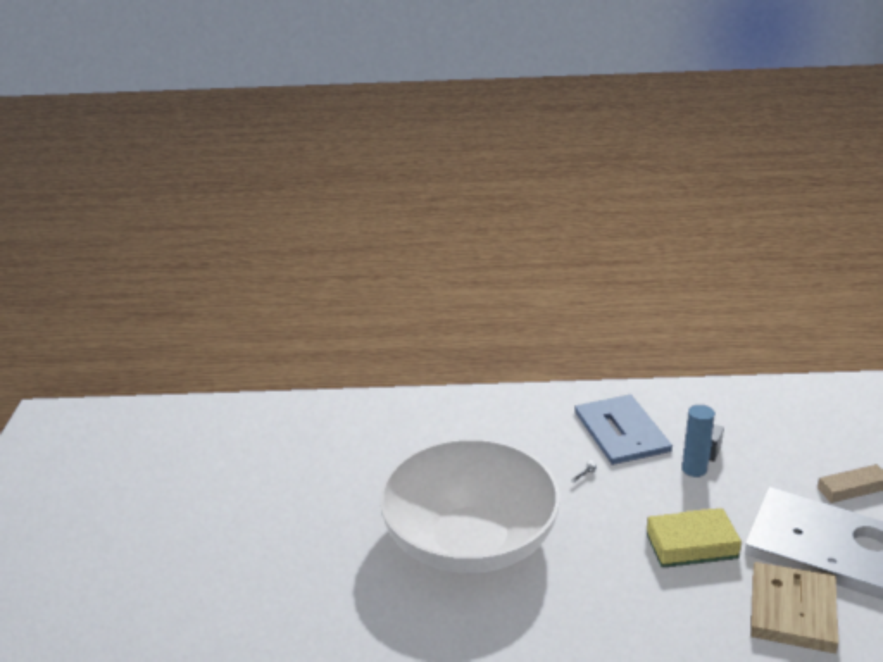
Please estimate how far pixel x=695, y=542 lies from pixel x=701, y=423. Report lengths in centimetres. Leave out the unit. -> 15
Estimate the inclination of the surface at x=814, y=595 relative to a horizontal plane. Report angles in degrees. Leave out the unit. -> 0
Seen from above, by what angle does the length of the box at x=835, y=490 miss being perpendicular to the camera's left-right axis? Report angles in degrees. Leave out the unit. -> 75
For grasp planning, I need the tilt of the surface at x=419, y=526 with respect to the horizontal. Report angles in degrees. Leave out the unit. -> 25
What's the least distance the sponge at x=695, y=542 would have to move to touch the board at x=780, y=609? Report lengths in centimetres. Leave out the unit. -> 2
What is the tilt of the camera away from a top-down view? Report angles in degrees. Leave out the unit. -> 59
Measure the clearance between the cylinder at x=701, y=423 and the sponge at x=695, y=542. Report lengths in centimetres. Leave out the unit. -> 8
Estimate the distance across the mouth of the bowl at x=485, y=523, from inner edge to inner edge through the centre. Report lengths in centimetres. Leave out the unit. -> 18
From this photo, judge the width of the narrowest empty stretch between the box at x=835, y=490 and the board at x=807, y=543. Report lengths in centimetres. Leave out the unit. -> 2
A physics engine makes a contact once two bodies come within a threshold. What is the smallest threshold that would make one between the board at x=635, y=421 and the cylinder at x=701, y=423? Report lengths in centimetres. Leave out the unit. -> 2
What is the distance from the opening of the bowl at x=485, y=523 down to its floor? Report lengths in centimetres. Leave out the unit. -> 5
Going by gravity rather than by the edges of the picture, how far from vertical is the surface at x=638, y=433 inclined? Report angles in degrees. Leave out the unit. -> 90
